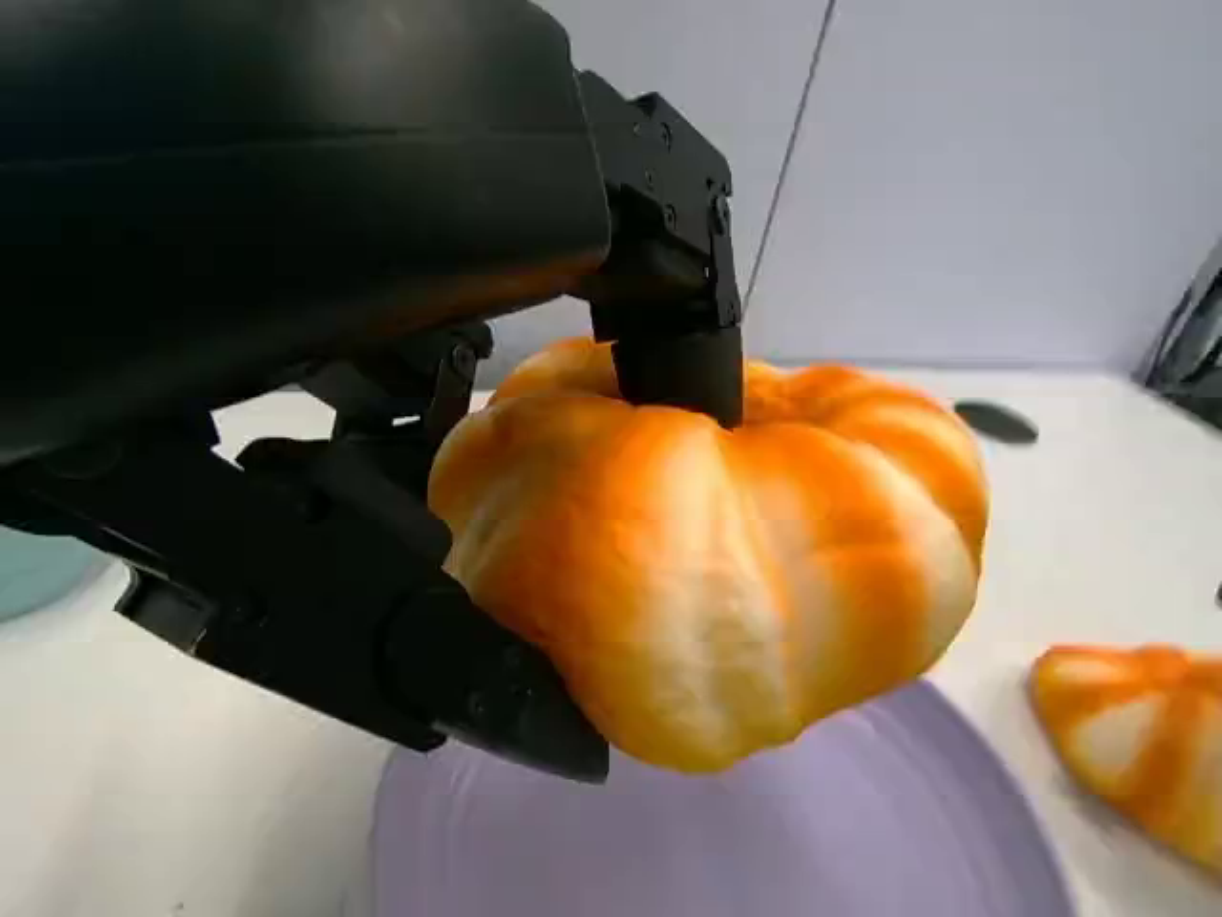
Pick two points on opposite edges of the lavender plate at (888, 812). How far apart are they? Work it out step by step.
True size: about 20.1 cm
Opposite edges: (379, 800), (1022, 800)
Size in pixels = 1022 - 379 = 643 px
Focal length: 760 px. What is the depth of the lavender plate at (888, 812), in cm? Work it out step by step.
Depth = focal length * true size / size in pixels = 760 * 20.1 / 643 = 23.8 cm
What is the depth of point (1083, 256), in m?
0.58
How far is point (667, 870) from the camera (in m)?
0.23
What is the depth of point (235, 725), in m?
0.25
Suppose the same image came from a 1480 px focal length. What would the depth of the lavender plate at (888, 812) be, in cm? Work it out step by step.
Depth = focal length * true size / size in pixels = 1480 * 20.1 / 643 = 46.3 cm
